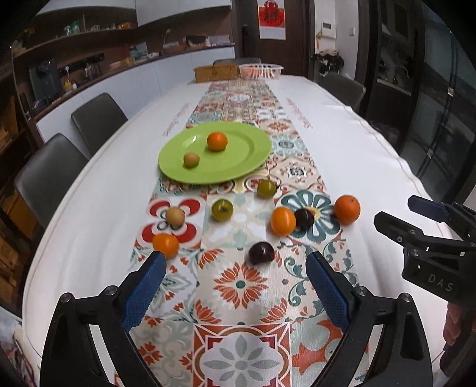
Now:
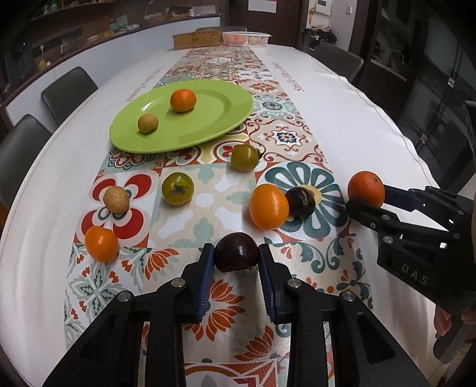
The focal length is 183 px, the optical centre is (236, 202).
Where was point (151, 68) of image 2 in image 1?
[179, 103]
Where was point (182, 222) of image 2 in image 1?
[225, 232]
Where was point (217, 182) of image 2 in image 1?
[248, 206]
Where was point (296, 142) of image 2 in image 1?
[304, 175]
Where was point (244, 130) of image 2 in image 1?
[265, 167]
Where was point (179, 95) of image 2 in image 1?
[214, 137]
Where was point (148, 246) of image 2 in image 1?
[201, 247]
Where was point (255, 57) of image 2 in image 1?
[270, 92]
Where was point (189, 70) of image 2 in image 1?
[214, 107]
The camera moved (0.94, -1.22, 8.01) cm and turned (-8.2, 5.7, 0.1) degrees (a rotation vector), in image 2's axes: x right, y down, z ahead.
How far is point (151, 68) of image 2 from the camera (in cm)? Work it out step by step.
Same point in image 1: (179, 103)
Lens distortion: too large to triangulate
Estimated depth ~ 46.8 cm
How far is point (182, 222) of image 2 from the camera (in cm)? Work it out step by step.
Same point in image 1: (225, 232)
Lens distortion: small
With the camera's turn undone = (225, 232) rotated by (8.2, -5.7, -0.1) degrees = (207, 206)
Parallax in x = 207 - 182 = 25 px
Pixels from centre = 207 - 236 = -29 px
Depth = (focal length * move right - pixels from centre * move ahead) / parallax = (183 * 0.94 - (-29) * 8.01) / 25 = (172.02 - (-232.29)) / 25 = 404.31 / 25 = 16.2 cm
